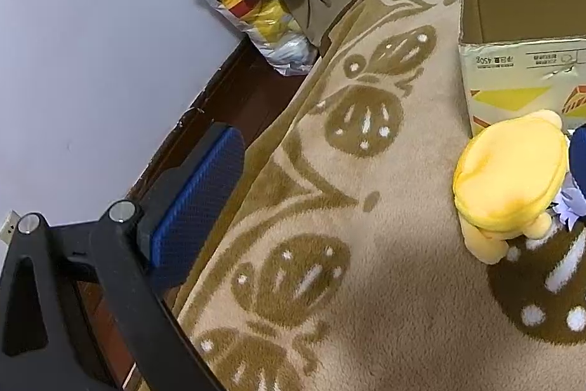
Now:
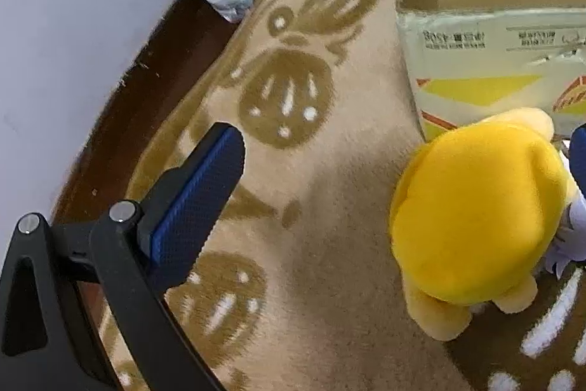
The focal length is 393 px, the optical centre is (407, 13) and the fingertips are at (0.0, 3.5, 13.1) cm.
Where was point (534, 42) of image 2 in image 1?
[544, 62]
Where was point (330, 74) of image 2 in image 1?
[399, 103]
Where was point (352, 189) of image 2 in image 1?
[419, 180]
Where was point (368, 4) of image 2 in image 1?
[426, 52]
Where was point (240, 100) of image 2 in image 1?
[325, 124]
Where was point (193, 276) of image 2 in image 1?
[285, 254]
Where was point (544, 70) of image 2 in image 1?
[552, 82]
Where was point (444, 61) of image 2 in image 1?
[488, 77]
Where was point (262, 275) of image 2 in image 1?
[346, 248]
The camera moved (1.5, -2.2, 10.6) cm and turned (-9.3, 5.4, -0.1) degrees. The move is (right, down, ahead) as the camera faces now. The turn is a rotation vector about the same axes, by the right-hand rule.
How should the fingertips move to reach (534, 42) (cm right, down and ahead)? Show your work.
Same point in image 1: (544, 62)
Lens distortion: small
With the camera's turn undone = (544, 62) rotated by (9.3, -5.4, 0.1) degrees = (503, -2)
Shift in y = -2 - 42 = -44 px
Pixels from centre = -2 - 13 = -15 px
Depth = (focal length * move down - pixels from centre * move ahead) / shift = (393 * (-2.2) - (-15) * 10.6) / (-44) = (-864.6 - (-159)) / (-44) = -705.6 / (-44) = 16.0 cm
Right of the camera ~ 5.4 cm
Down from the camera ~ 1.2 cm
Offset = (right, down, depth) - fingertips = (5.4, 1.2, 16.0) - (0.0, 3.5, 13.1) = (5.4, -2.3, 2.9) cm
If I closed now, would that point be between the fingertips? no
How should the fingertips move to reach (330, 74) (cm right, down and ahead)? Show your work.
Same point in image 1: (399, 103)
Lens distortion: small
With the camera's turn undone = (399, 103) rotated by (9.3, -5.4, 0.1) degrees = (362, 38)
Shift in y = 38 - 74 = -36 px
Pixels from centre = 38 - 13 = 25 px
Depth = (focal length * move down - pixels from centre * move ahead) / shift = (393 * (-2.2) - 25 * 10.6) / (-36) = (-864.6 - 265) / (-36) = -1129.6 / (-36) = 31.4 cm
Right of the camera ~ -6.3 cm
Down from the camera ~ 5.0 cm
Offset = (right, down, depth) - fingertips = (-6.3, 5.0, 31.4) - (0.0, 3.5, 13.1) = (-6.3, 1.5, 18.3) cm
If I closed now, would that point be between the fingertips? no
